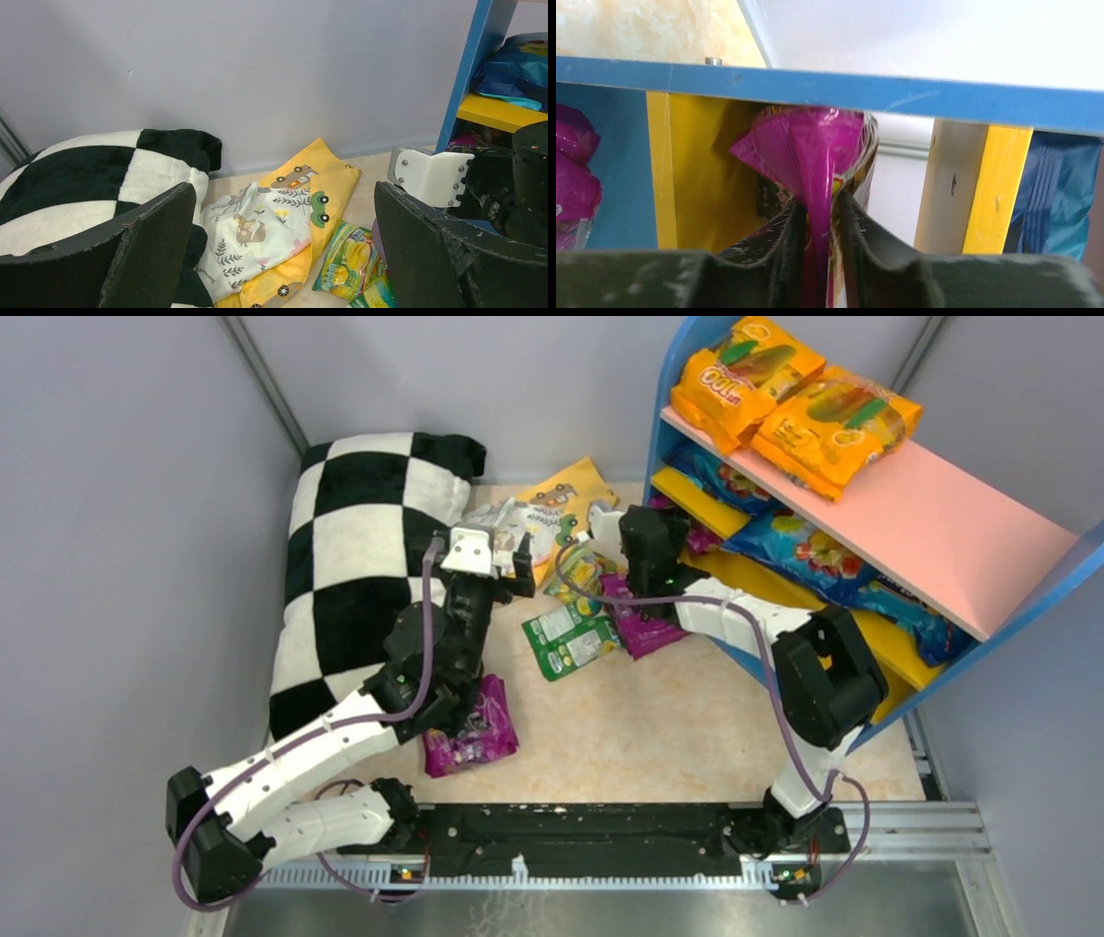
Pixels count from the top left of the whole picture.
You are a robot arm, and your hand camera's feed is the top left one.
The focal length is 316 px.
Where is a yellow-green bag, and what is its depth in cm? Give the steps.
Position in the image: (348, 255)
Edge pixels: (337, 295), (362, 227)
Size in the image = √((362 - 337)² + (295 - 227)²) = 72 px
Real size ≈ 12.1 cm
Distance from the camera = focal length · real size / size in the image = 316 · 12.1 / 72 = 53.1 cm
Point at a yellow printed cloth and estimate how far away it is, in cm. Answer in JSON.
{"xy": [325, 227], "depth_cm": 56.2}
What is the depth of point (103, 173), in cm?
44.4
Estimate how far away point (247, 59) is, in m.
0.60
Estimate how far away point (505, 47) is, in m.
0.37
